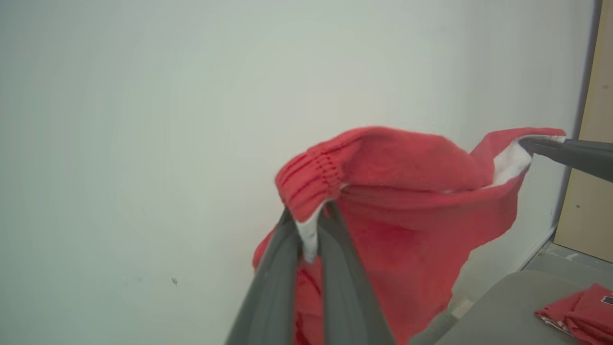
Given 100 centimetres, is pixel (384, 73) nearer the camera than that? Yes or no?
yes
does pixel (359, 76) sit further than 17 centimetres away from the lens
Yes or no?
yes
Please compute the straight-line distance between pixel (131, 262) and pixel (359, 76). Tell me briefly.
From pixel (131, 262) to pixel (359, 76) it is 39.3 centimetres.
